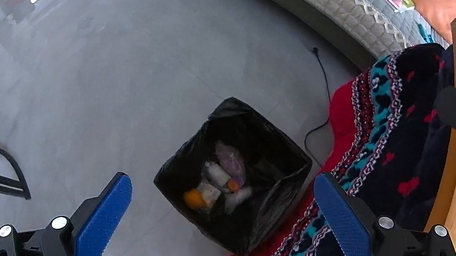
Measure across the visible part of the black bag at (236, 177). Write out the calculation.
Actual size ≈ 33.1 cm
Opposite edges: (194, 224), (280, 130)
Apparent size = √((280 - 194)² + (224 - 130)²) = 127 px
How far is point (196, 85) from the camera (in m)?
0.89
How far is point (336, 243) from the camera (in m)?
0.30
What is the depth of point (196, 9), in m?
1.05
